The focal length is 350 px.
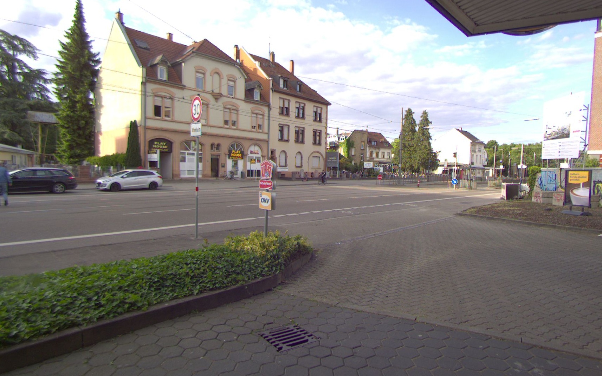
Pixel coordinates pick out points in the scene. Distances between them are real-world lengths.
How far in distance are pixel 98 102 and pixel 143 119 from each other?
10878mm

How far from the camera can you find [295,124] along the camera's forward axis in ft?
160

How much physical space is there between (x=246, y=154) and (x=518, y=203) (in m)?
32.7

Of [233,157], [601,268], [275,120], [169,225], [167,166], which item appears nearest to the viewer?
[601,268]

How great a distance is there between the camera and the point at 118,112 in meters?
36.0

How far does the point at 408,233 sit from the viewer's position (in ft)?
30.3

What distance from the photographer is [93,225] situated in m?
9.89

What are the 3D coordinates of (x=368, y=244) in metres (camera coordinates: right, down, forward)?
(1.60, 1.28, 8.15)

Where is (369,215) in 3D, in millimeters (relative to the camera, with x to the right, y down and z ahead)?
(2652, 1023, 13238)

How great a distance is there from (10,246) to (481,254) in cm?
983

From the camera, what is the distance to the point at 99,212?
12187 mm

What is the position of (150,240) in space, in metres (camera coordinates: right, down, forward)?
(-3.40, 1.13, 7.94)

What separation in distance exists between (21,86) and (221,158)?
2082 inches

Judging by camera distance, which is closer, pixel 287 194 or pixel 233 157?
pixel 287 194

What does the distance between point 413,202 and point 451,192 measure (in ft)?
32.6

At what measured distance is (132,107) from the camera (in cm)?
3353

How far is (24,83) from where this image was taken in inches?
2793

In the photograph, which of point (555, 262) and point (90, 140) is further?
point (90, 140)

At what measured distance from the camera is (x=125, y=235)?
29.7 ft

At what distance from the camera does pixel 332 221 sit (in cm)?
1194

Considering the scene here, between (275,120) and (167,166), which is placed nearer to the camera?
(167,166)

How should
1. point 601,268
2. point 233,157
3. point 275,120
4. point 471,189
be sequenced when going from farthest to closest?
point 275,120 > point 233,157 > point 471,189 > point 601,268

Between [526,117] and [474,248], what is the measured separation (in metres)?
46.3
